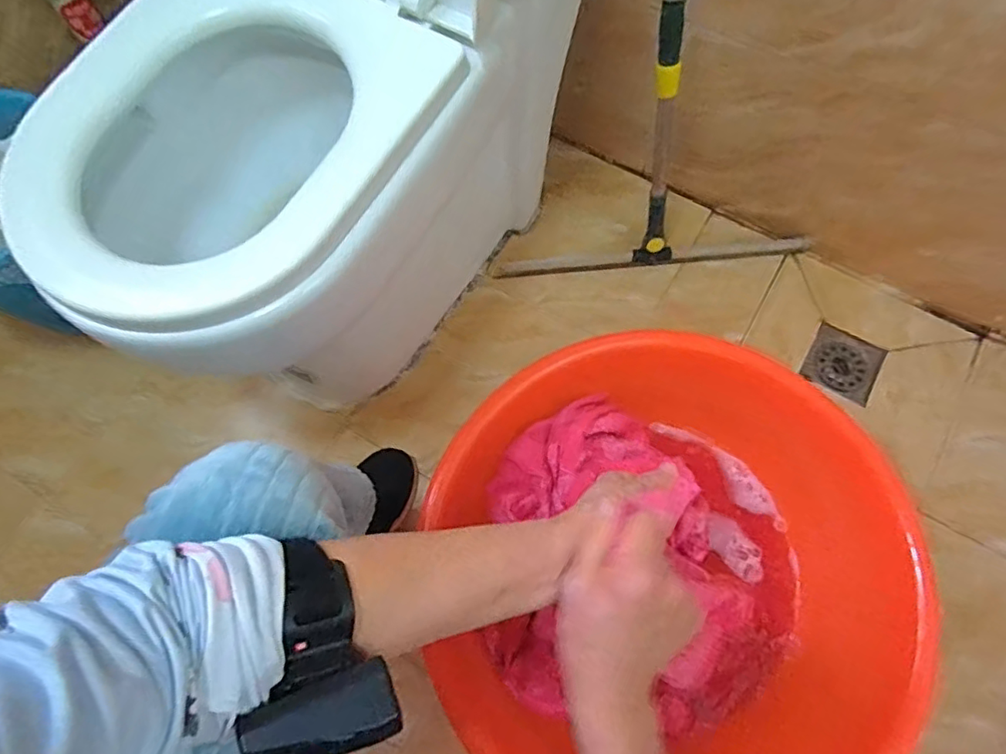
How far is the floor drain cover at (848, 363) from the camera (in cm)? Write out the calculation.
Endpoints: (809, 349), (876, 380)
Physical span ≈ 10.8 cm
Span in the image = √((876 − 809)² + (380 − 349)²) = 74 px
Focal length ≈ 600 px
Distance from the camera = focal length × physical span ÷ span in the image = 600 × 10.8 ÷ 74 = 87.6 cm
